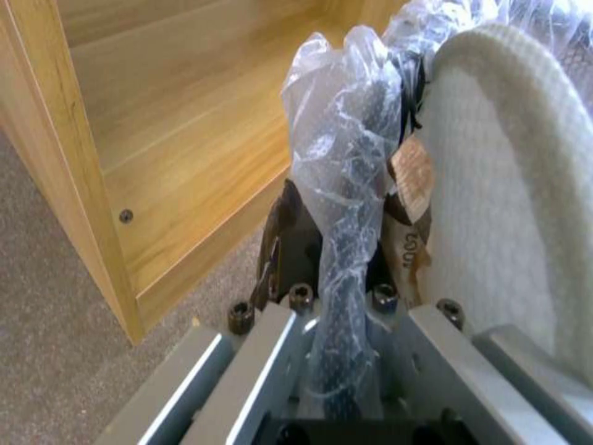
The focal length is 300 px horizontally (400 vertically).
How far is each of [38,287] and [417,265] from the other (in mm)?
435

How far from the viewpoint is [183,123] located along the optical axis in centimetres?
41.4

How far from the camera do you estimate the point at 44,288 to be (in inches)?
14.34

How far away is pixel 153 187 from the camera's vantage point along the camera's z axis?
1.177 feet

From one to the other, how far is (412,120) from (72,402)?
39.9 centimetres

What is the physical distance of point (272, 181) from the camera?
1.381 ft

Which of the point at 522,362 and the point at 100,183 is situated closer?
the point at 522,362

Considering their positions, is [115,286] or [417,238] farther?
[115,286]

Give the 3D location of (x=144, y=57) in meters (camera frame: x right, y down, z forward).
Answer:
(-0.224, -0.187, 0.444)

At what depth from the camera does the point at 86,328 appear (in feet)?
1.177

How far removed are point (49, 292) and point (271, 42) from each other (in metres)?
0.450

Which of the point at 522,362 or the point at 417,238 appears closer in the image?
the point at 522,362

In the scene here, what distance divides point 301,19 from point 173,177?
40.4 cm

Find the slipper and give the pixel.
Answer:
(495, 186)

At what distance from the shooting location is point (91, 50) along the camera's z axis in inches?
16.40

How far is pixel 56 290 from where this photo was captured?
14.44 inches

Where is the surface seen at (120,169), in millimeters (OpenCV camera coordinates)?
(-209, -49, 355)

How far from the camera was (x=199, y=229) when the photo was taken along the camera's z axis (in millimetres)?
355
